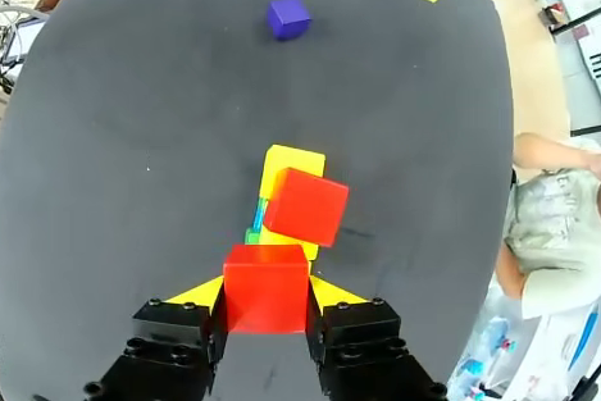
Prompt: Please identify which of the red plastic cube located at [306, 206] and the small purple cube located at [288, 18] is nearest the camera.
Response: the red plastic cube

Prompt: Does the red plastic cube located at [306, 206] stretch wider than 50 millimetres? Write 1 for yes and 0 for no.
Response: 0

